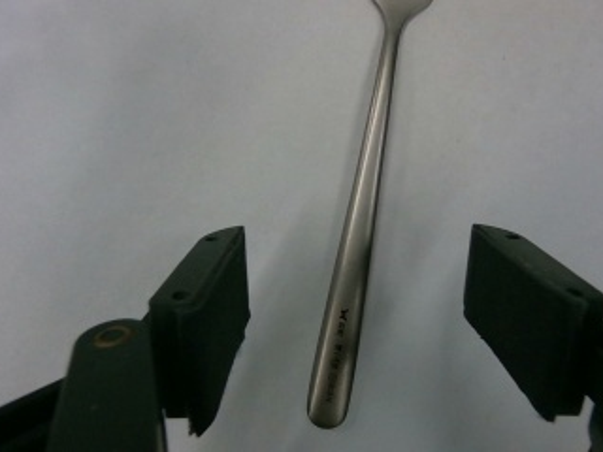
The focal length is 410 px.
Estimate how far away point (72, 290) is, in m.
0.131
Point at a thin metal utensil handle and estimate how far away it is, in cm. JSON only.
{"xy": [342, 328], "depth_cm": 13.0}
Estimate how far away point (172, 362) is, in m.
0.065
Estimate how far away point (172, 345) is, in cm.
6.4
